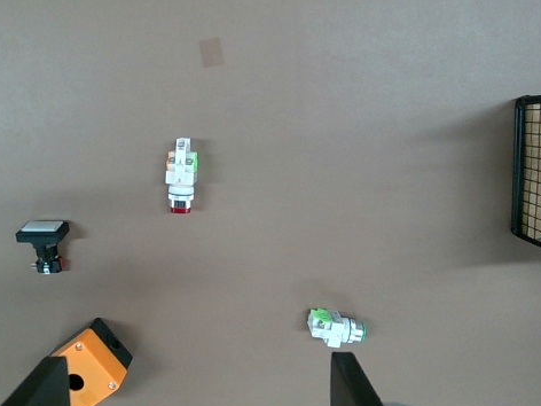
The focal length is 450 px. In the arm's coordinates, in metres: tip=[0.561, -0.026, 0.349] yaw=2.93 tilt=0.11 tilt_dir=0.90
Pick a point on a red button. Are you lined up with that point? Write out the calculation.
Red button: pixel (180, 177)
Where the gripper would land: (236, 193)
Error right in the picture ≈ -0.059 m
Error up in the picture ≈ 0.025 m
Picture right, in the arm's axes = (cos(yaw), sin(yaw)) = (cos(2.93), sin(2.93)) = (-0.978, 0.210)
Picture up, in the arm's axes = (-sin(yaw), cos(yaw)) = (-0.210, -0.978)
Move = error right × picture right + error up × picture up = -0.059 × (-0.978, 0.210) + 0.025 × (-0.210, -0.978) = (0.052, -0.037) m
Goal = tip + move = (0.561, -0.026) + (0.052, -0.037) = (0.613, -0.063) m
Distance to move = √(0.052² + (-0.037)²) = 0.064 m
Lined up (within 0.02 m)? 0.064 ≥ 0.02, so no
